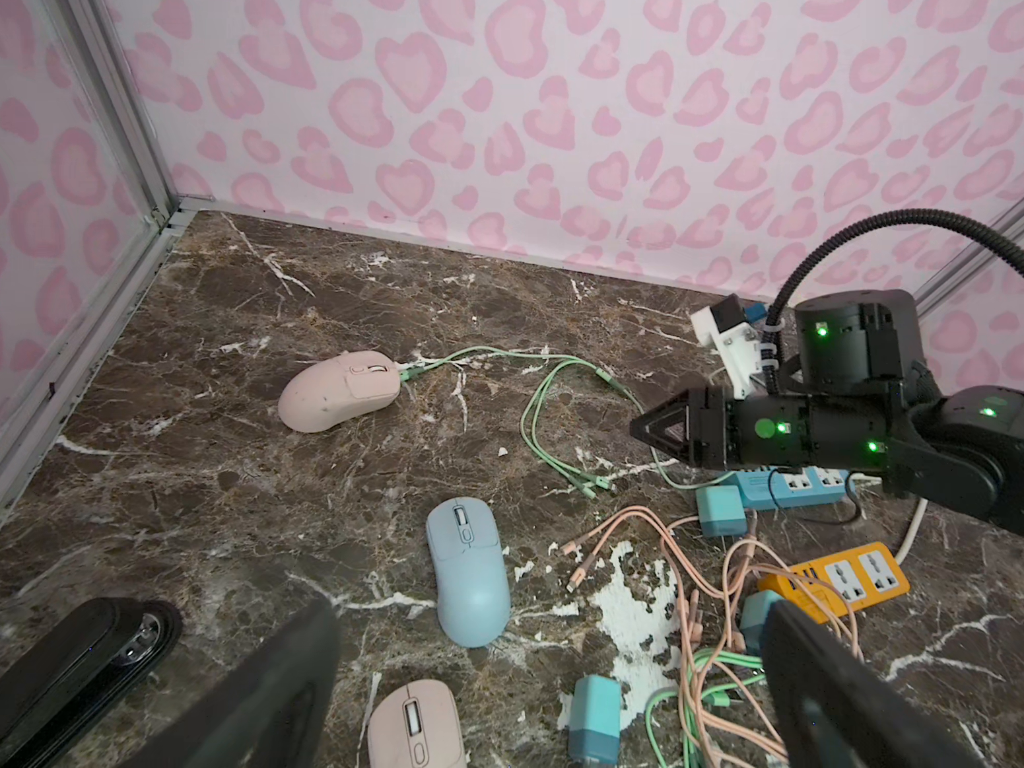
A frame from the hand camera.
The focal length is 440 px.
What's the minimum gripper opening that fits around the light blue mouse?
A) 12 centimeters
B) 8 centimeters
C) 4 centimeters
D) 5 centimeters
D
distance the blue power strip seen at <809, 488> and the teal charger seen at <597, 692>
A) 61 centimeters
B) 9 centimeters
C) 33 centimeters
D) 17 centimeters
C
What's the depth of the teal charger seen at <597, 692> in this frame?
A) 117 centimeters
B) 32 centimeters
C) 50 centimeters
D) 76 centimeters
B
